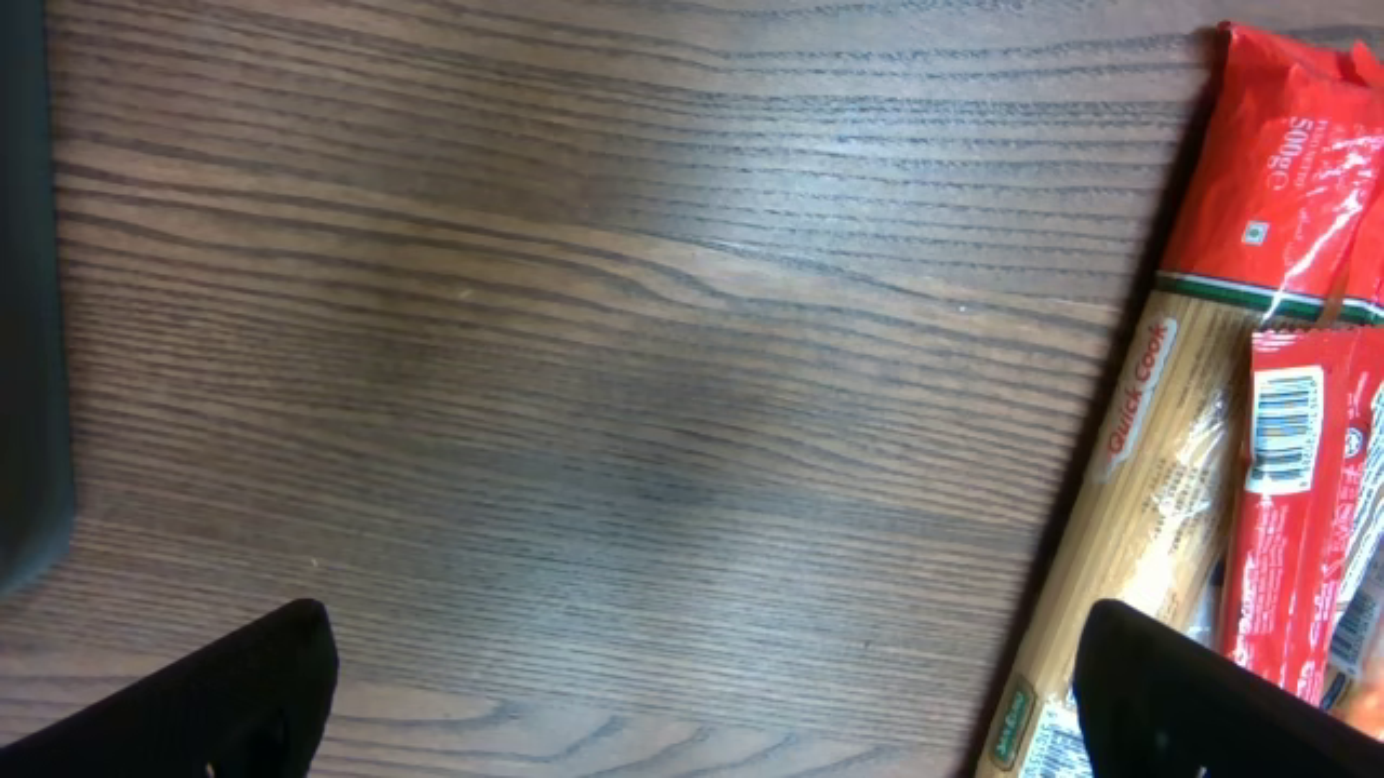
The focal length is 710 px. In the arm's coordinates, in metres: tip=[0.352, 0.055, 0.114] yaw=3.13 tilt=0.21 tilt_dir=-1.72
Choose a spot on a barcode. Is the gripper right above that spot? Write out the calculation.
Barcode: pixel (1285, 420)
Going straight down, the gripper lands at: (680, 405)
Offset right in the image ≈ 0.150 m
Offset up in the image ≈ 0.009 m, ignoring height (the point only appears below the landing spot because of the viewpoint)
Image right, in the arm's axes = (cos(yaw), sin(yaw)) = (cos(3.13), sin(3.13)) = (-1.000, 0.012)
Image up, in the arm's axes = (-sin(yaw), cos(yaw)) = (-0.012, -1.000)
Move = offset right × image right + offset up × image up = 0.150 × (-1.000, 0.012) + 0.009 × (-0.012, -1.000) = (-0.150, -0.007) m
Goal = tip + move = (0.352, 0.055) + (-0.150, -0.007) = (0.202, 0.048) m
Distance to move = √((-0.150)² + (-0.007)²) = 0.150 m
Lined up (within 0.02 m)? 0.150 ≥ 0.02, so no
